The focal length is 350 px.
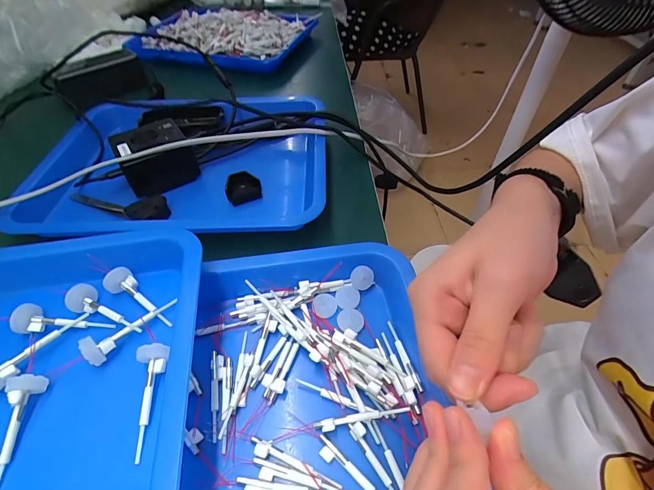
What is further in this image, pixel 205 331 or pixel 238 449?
pixel 205 331

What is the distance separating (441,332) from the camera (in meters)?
0.172

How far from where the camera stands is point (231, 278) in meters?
0.301

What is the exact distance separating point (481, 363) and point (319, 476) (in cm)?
13.5

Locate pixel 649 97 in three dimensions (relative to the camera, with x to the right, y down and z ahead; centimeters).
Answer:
(24.0, -11.0, 26.2)

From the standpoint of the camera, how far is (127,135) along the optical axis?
403 millimetres

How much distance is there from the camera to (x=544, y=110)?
73.3 centimetres

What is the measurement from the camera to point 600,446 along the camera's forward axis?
1.021 ft

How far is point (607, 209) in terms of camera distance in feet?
1.018

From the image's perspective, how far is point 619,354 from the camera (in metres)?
0.270

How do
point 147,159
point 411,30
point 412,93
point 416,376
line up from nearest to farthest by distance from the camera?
point 416,376 → point 147,159 → point 411,30 → point 412,93

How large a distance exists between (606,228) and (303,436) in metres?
0.319

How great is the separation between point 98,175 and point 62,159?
139 millimetres

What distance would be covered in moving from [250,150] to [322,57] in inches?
15.67

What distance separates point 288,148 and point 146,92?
277mm

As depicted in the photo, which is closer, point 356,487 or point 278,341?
point 356,487

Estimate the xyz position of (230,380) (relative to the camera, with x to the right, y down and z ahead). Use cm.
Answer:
(-7.1, 10.0, 26.0)

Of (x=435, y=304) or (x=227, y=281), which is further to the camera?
(x=227, y=281)

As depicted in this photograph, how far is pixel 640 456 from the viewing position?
0.274 m

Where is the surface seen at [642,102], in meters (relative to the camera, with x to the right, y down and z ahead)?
(0.240, -0.108, 0.268)

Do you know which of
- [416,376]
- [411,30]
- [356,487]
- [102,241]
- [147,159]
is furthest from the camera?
[411,30]

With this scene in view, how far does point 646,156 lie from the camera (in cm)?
25.9

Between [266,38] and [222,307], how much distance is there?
20.72 inches
